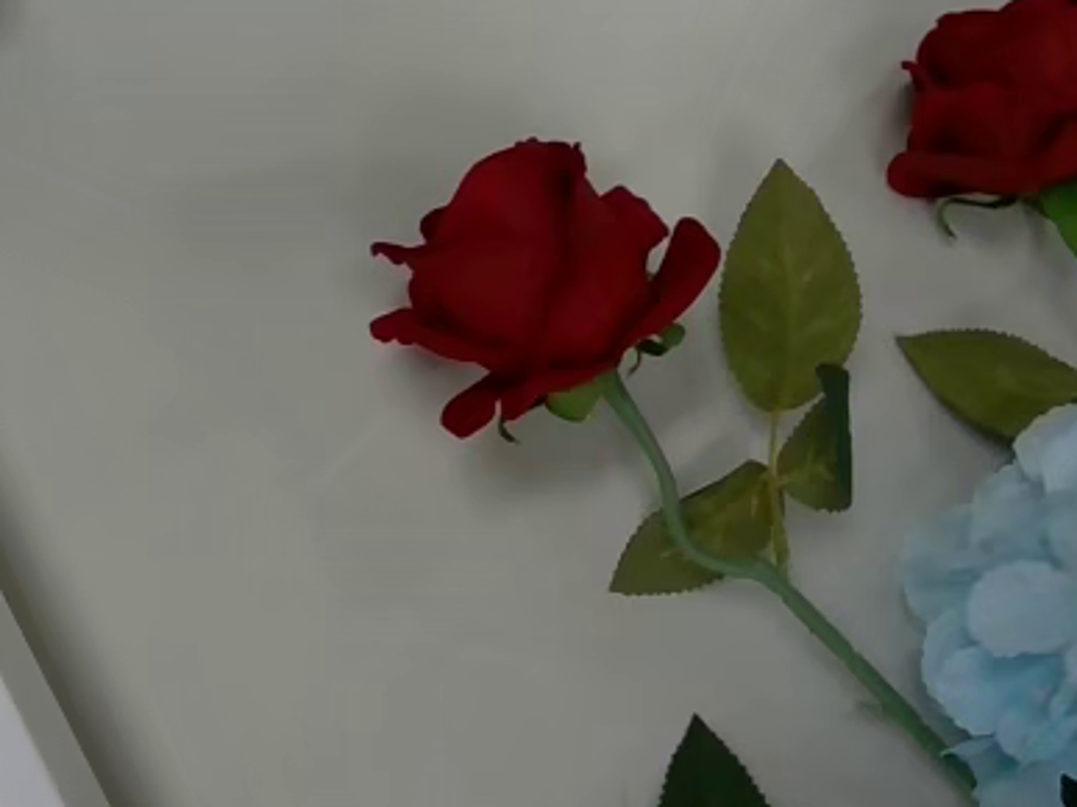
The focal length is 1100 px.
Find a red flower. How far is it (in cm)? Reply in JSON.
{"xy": [527, 265], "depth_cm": 27.5}
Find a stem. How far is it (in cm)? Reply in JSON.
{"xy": [883, 694], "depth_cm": 34.2}
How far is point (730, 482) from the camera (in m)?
0.336
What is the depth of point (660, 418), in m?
0.350
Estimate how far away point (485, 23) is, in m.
0.364
